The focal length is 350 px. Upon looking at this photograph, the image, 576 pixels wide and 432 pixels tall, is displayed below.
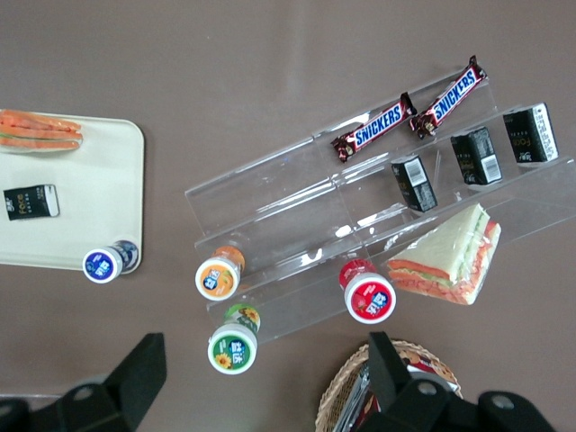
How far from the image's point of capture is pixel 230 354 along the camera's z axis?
0.397 m

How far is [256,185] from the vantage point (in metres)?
0.597

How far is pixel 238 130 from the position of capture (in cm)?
58.5

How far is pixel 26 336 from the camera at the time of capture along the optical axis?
64.2 cm

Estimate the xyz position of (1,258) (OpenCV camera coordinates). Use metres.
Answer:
(-0.525, 0.076, 0.620)

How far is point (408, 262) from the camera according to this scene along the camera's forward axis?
422mm

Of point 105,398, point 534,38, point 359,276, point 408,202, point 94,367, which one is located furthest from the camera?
point 94,367

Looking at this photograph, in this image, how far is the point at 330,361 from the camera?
0.641 meters

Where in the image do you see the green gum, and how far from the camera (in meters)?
[232,346], 0.396 meters

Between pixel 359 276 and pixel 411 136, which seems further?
pixel 411 136

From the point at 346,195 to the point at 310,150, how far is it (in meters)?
0.098

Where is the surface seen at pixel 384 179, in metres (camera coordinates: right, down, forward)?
(0.158, -0.063, 0.592)

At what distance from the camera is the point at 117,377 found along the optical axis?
10.6 cm

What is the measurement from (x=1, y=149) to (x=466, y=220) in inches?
29.06

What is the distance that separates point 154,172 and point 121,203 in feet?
0.267

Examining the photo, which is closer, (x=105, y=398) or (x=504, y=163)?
(x=105, y=398)

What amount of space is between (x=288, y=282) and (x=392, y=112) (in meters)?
0.331

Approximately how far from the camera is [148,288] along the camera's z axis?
626mm
